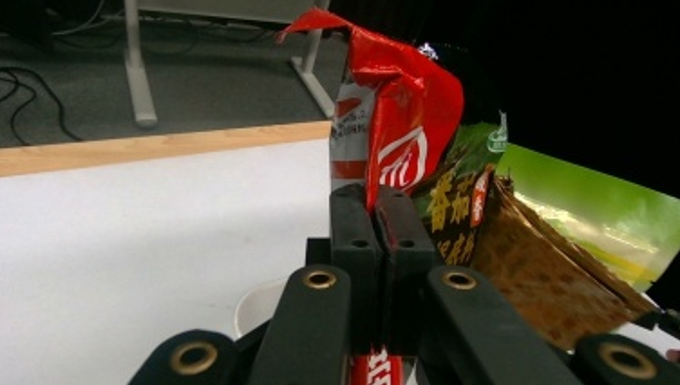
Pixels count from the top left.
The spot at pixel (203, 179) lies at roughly 40.1 centimeters from the camera.
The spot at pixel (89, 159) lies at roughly 39.1 centimeters from the camera.
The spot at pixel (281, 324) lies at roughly 6.0 centimeters from the camera.
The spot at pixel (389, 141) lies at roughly 10.9 centimeters from the camera.
